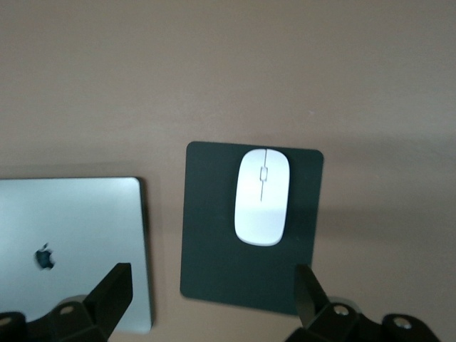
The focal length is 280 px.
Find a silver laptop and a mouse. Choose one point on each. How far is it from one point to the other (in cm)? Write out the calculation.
Silver laptop: at (68, 228), depth ~ 37.1 cm
Mouse: at (263, 178), depth ~ 31.1 cm
Gap in the image plane ~ 26.5 cm
Depth gap = 37.1 - 31.1 = 6.0 cm
Straight-line distance = sqrt(gap in the image plane**2 + depth gap**2) = sqrt(26.5**2 + 6.0**2) = 27.2 cm
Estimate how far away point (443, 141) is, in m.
0.298
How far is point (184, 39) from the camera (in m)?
0.330
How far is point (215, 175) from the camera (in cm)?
34.2
